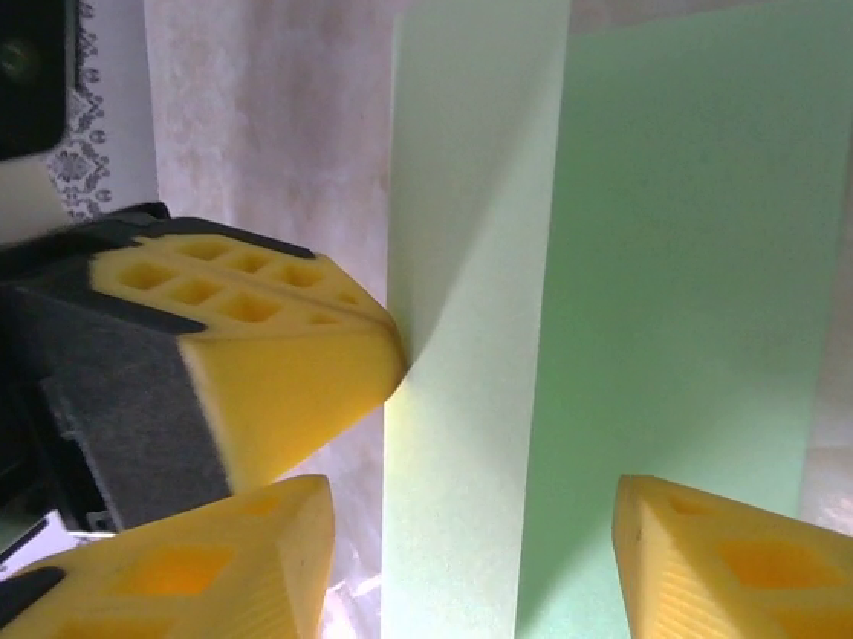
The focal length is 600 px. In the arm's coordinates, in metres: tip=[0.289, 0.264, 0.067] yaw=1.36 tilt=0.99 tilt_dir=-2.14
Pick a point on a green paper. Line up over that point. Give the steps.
Green paper: pixel (707, 126)
Where the gripper would land: (694, 423)
Offset right in the image: about 0.000 m
Offset up in the image: about 0.061 m
Image right, in the arm's axes = (cos(yaw), sin(yaw)) = (cos(1.36), sin(1.36)) = (0.209, 0.978)
Image up, in the arm's axes = (-sin(yaw), cos(yaw)) = (-0.978, 0.209)
Move = offset right * image right + offset up * image up = 0.000 * (0.209, 0.978) + 0.061 * (-0.978, 0.209) = (-0.060, 0.013) m
Target = tip + move = (0.289, 0.264) + (-0.060, 0.013) = (0.229, 0.277) m
Length of the move = sqrt((-0.060)^2 + 0.013^2) = 0.061 m
Lined up before the move (within 0.02 m)? 0.061 >= 0.02, so no
